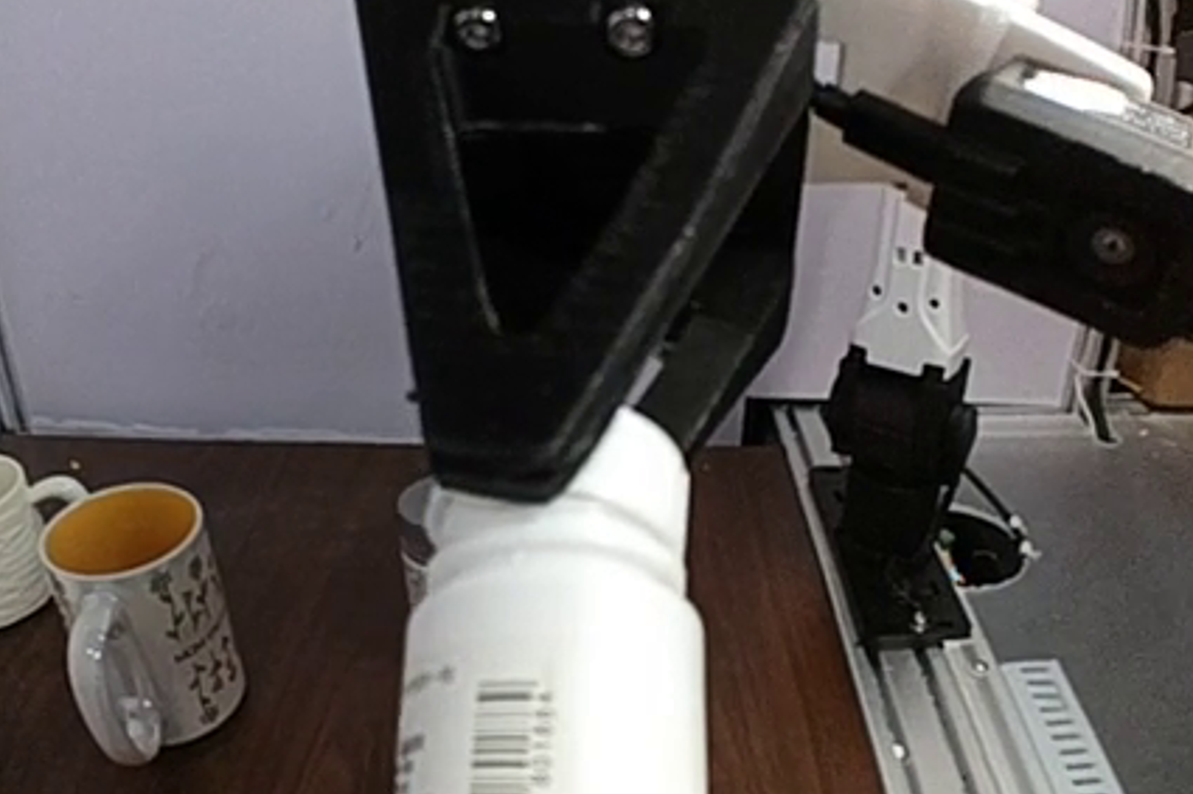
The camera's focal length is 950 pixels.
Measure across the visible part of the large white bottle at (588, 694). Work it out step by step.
True size ≈ 2.9 cm
Edges: (405, 694), (703, 694)
Size in pixels = 703 - 405 = 298 px
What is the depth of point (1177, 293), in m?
0.128
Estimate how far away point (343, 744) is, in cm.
46.6
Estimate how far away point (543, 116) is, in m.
0.132
